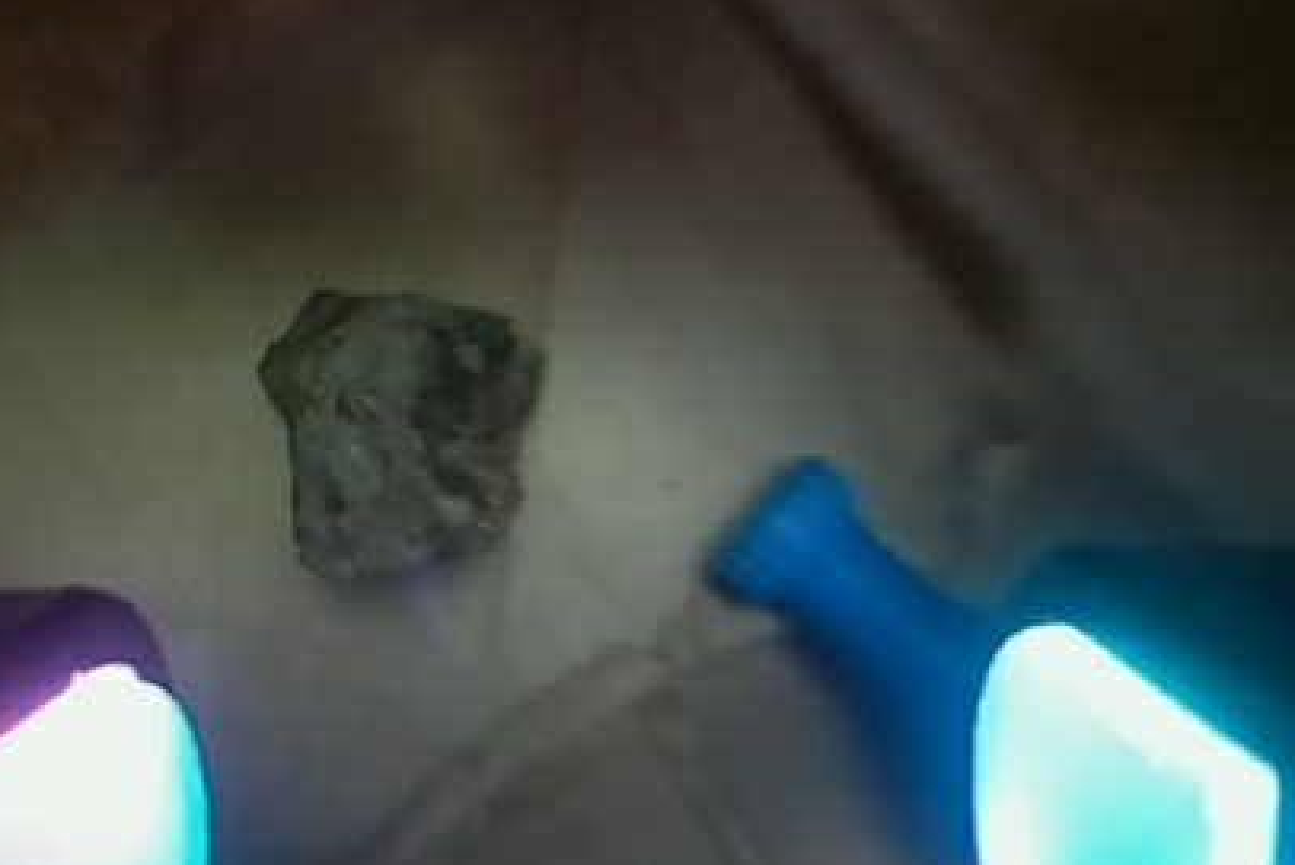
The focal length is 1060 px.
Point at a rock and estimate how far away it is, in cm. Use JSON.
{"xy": [406, 391], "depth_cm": 10.3}
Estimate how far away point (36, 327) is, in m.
0.126
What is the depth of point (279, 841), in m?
0.117
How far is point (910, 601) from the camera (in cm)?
11.6
